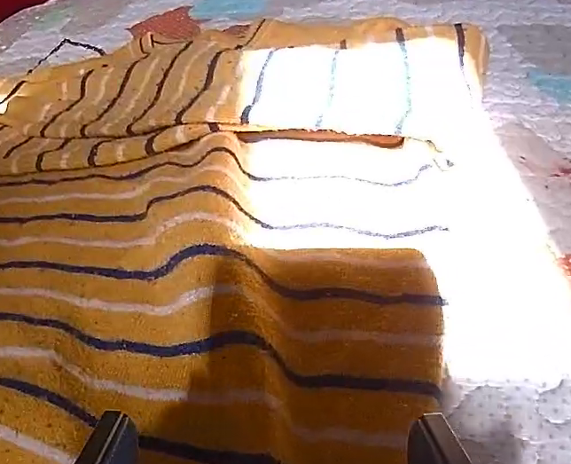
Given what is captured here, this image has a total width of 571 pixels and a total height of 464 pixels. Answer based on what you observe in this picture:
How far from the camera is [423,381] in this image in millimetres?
180

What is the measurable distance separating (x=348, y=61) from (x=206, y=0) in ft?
1.18

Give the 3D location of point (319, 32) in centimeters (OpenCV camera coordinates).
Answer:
(2.8, -16.1, 41.8)

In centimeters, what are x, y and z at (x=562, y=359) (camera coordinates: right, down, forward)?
(10.8, 4.7, 18.7)

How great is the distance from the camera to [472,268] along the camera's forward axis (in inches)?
9.05

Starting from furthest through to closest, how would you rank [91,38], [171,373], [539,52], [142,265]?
[91,38] → [539,52] → [142,265] → [171,373]

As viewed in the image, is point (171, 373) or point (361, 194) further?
point (361, 194)

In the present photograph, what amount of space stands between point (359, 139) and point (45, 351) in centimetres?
20.5

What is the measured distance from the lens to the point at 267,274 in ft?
0.74

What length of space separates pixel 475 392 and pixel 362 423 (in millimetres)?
47

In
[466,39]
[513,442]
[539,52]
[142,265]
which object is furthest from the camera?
[539,52]

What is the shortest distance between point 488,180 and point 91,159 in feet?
0.78

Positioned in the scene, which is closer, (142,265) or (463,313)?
(463,313)

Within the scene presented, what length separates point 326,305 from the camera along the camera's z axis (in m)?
0.21

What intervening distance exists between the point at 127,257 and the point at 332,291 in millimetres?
103

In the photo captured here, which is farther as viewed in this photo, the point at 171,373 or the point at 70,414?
the point at 171,373

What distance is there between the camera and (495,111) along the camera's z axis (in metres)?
0.34

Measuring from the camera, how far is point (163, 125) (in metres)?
0.32

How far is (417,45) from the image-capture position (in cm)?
32.8

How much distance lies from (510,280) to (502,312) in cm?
1.9

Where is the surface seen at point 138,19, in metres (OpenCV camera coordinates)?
(-0.170, -0.253, 0.592)

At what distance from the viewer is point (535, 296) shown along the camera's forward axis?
213 millimetres

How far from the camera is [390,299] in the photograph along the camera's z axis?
0.700ft
